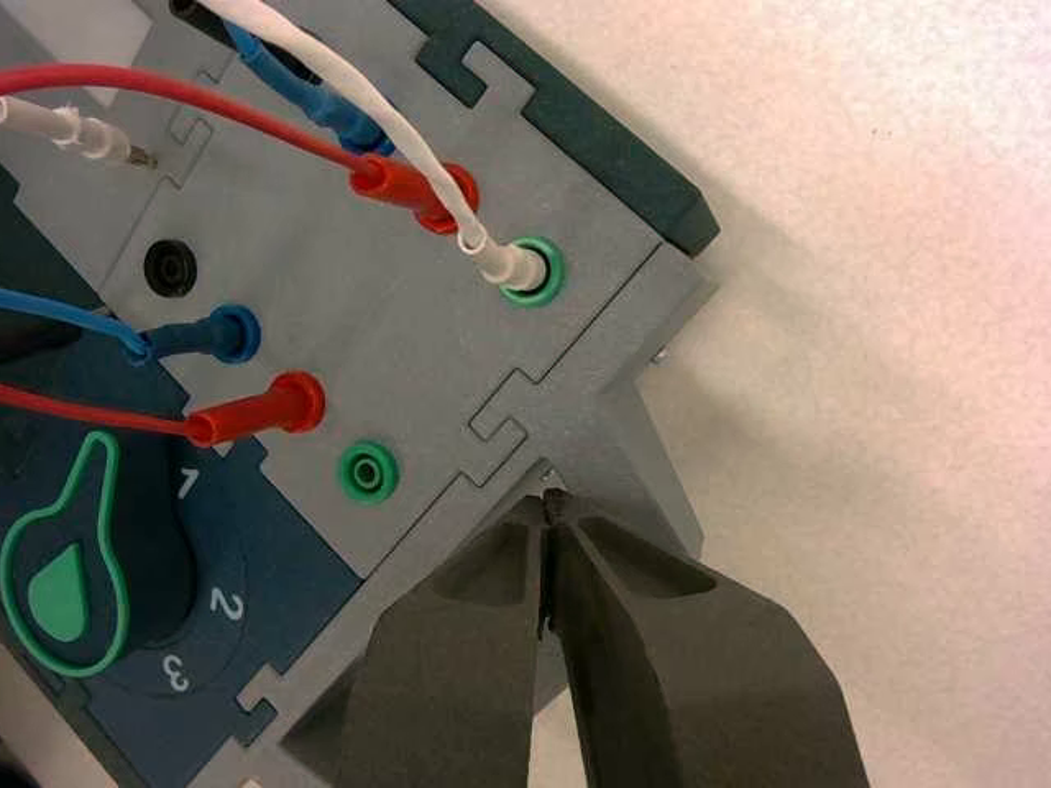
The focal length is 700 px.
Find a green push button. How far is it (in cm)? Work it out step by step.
Position in the image: (59, 581)
Edges: (57, 557), (57, 639)
Size in pixels = 639 - 557 = 82 px
Physical size ~ 2.1 cm
Depth = focal length * physical size / size in pixels = 700 * 2.1 / 82 = 17.9 cm
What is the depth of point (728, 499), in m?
0.23
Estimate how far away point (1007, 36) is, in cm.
18.9
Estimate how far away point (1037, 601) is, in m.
0.20
